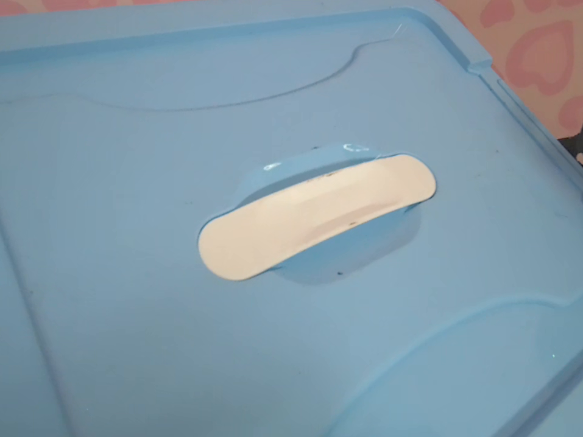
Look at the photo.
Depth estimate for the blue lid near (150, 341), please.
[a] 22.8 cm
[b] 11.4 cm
b
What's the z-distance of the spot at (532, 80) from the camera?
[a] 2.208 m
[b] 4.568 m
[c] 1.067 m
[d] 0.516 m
d
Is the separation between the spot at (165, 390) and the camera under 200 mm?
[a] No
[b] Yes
b
